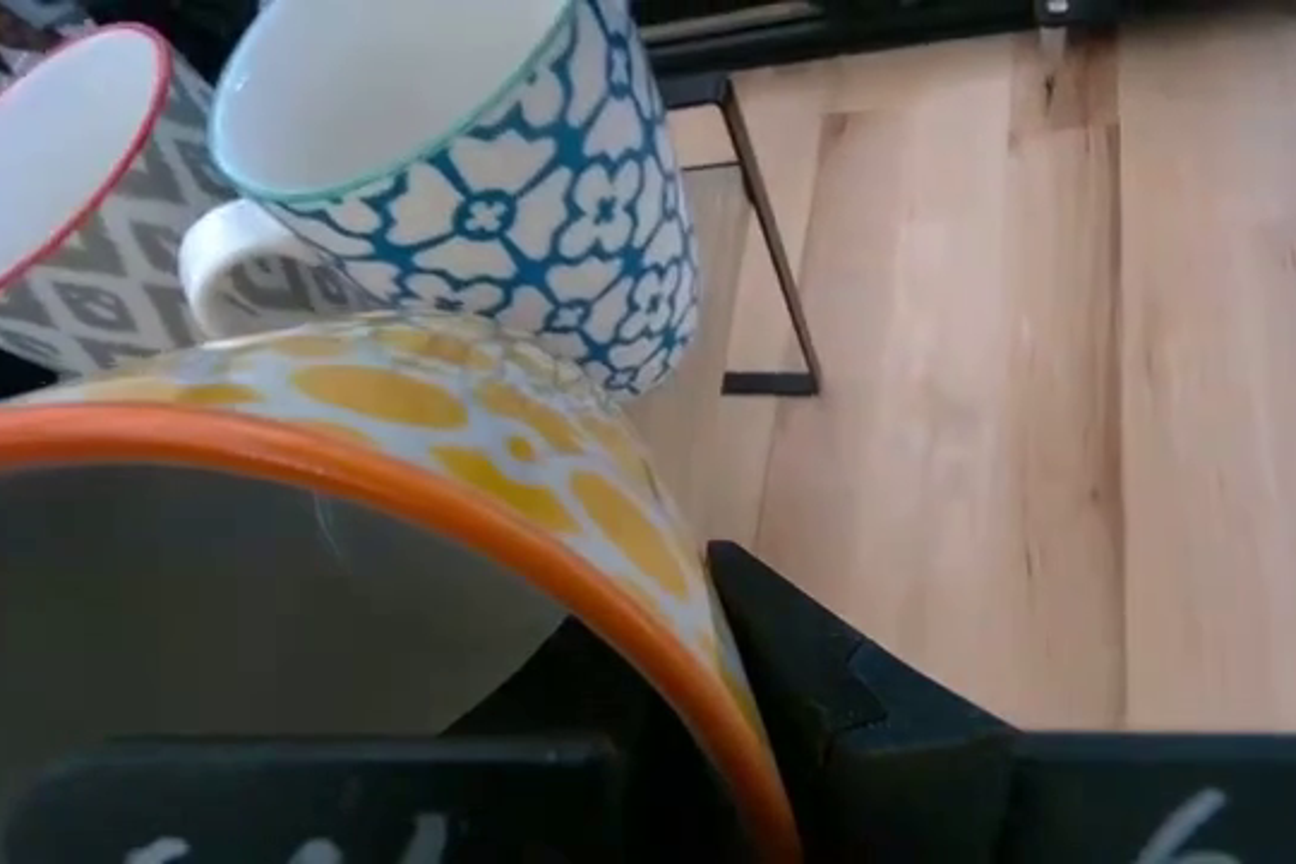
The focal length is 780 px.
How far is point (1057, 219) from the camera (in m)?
0.355
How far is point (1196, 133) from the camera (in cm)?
34.7
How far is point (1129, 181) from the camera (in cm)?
34.9
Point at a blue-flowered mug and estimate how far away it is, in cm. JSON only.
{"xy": [442, 135], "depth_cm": 12.8}
